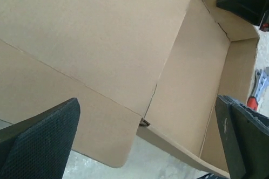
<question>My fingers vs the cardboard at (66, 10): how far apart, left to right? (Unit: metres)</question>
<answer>Left: 0.07 m</answer>
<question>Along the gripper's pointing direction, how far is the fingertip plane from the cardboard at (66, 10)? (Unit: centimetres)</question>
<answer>8 cm</answer>
